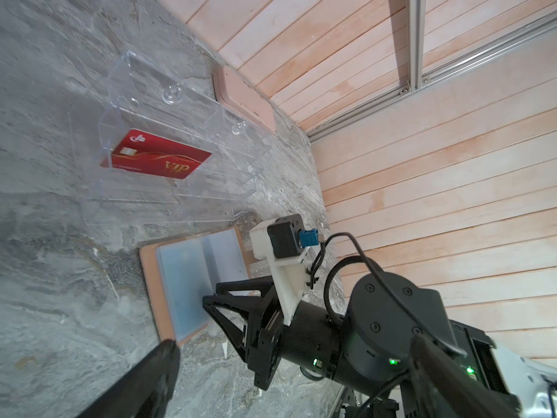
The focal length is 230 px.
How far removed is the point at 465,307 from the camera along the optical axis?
652 millimetres

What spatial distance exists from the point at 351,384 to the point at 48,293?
0.807ft

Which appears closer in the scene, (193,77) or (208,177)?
(208,177)

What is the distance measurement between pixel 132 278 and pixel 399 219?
2.467ft

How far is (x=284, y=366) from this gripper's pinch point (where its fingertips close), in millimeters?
357

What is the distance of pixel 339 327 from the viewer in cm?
20.4

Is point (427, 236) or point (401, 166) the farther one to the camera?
point (401, 166)

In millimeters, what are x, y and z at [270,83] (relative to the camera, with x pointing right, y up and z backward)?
(-19, 309, -624)

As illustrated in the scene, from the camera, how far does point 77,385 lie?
183 millimetres

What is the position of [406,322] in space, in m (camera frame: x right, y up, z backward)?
(0.086, -0.071, -0.149)

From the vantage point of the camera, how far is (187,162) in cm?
26.3

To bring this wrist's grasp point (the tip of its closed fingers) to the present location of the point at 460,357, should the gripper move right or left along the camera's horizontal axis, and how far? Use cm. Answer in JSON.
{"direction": "right", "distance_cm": 11.2}

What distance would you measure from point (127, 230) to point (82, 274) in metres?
0.052

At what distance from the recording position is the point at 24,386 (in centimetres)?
16.3

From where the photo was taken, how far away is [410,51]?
1.870 feet

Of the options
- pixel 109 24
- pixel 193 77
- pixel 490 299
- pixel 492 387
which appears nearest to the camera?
pixel 492 387

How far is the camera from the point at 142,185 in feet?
0.892

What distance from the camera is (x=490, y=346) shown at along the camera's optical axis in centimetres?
18.5

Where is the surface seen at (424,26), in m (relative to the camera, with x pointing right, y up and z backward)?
(0.353, 0.411, -0.549)

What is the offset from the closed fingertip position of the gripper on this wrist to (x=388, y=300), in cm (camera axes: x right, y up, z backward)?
(7.1, -0.7, -6.4)

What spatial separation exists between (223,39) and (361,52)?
347 mm

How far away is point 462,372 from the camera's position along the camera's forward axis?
0.220 ft

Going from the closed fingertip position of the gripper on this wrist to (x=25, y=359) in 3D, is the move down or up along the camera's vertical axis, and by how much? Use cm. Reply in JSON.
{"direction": "down", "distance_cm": 4.3}

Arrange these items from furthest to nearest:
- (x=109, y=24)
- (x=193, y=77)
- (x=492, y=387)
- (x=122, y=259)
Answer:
1. (x=193, y=77)
2. (x=109, y=24)
3. (x=122, y=259)
4. (x=492, y=387)

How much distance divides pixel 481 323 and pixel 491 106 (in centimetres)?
59.0

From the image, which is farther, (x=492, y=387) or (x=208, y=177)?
(x=208, y=177)

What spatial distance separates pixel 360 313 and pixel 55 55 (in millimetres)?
340
